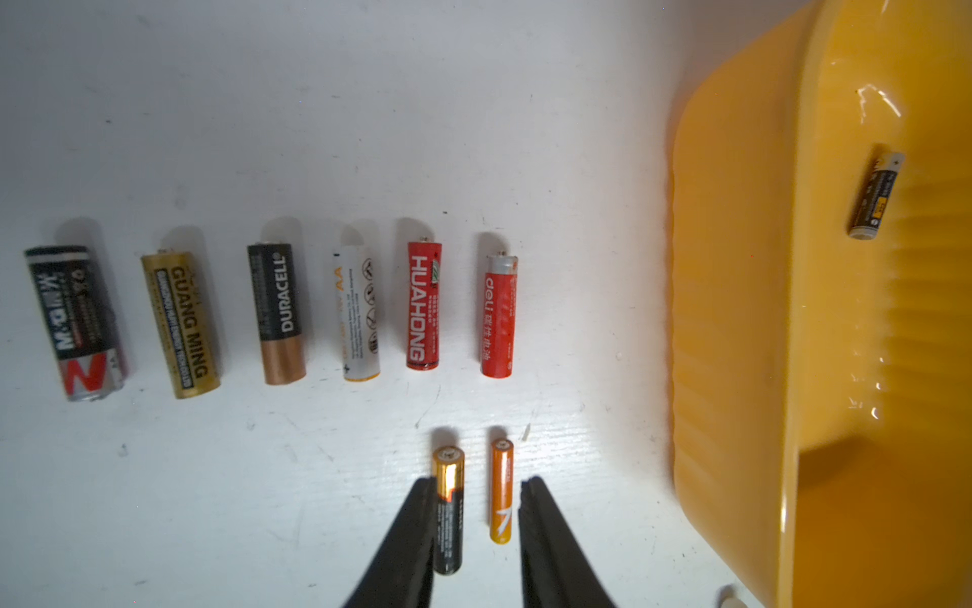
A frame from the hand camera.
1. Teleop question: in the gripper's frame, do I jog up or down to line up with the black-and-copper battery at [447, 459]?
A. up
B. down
B. down
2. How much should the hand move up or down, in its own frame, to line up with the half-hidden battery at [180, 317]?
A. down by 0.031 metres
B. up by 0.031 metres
B. up by 0.031 metres
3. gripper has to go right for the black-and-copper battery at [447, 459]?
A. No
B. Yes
A. No
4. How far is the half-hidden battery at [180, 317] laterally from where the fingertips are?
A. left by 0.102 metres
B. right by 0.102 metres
A. left by 0.102 metres
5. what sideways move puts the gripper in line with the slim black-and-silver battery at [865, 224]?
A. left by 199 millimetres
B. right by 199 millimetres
B. right by 199 millimetres
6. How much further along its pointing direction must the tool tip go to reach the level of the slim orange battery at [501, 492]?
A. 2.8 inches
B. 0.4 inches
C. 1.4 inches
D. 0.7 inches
C. 1.4 inches
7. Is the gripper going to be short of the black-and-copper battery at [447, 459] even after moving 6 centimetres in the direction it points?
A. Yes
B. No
B. No
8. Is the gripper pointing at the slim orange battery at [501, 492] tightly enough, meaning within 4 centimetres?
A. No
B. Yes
A. No
